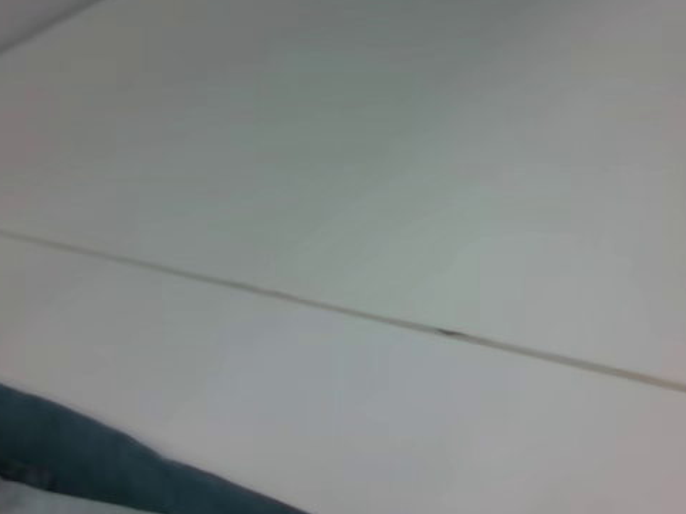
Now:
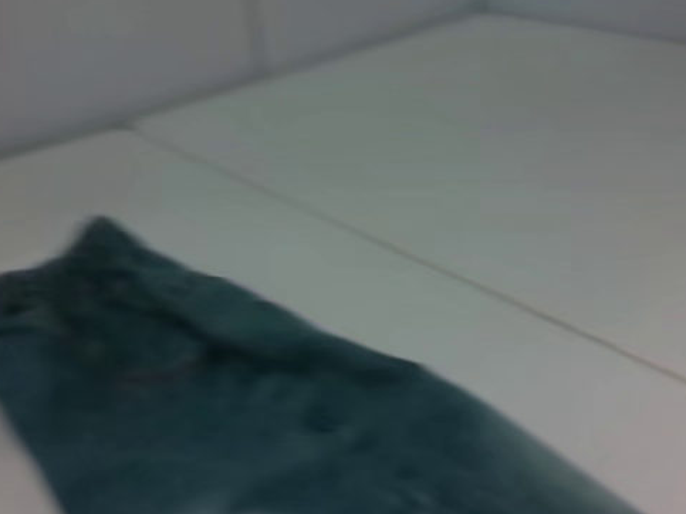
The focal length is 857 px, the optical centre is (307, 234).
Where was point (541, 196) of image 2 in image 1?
[231, 163]
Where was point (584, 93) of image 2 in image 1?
[266, 42]
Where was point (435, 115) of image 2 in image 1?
[124, 98]
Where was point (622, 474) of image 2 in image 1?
[316, 440]
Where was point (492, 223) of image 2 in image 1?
[185, 204]
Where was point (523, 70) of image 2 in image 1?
[207, 29]
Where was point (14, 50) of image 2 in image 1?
out of view
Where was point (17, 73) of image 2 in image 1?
out of view
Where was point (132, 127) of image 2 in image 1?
out of view
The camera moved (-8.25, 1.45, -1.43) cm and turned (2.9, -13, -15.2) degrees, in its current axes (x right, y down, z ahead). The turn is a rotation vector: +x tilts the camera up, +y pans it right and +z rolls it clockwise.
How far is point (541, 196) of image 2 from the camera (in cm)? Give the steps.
In image 1: (231, 163)
Lens distortion: small
With the camera's turn undone = (231, 163) rotated by (-2.9, 13, 15.2) degrees = (440, 214)
Shift in x = 440 - 541 = -101 px
Pixels from centre = 440 - 307 = 133 px
Depth = (focal length · move right - pixels from centre · move ahead) / shift = (857 · (-8.25) - 133 · (-1.43)) / (-101) = (-7070.25 - (-190.19)) / (-101) = -6880.06 / (-101) = 68.1 cm
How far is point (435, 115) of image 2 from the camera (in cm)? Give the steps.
In image 1: (124, 98)
Lens distortion: small
With the camera's turn undone = (124, 98) rotated by (-2.9, 13, 15.2) degrees = (355, 127)
Shift in x = 355 - 435 = -80 px
Pixels from centre = 355 - 307 = 48 px
Depth = (focal length · move right - pixels from centre · move ahead) / shift = (857 · (-8.25) - 48 · (-1.43)) / (-80) = (-7070.25 - (-68.64)) / (-80) = -7001.61 / (-80) = 87.5 cm
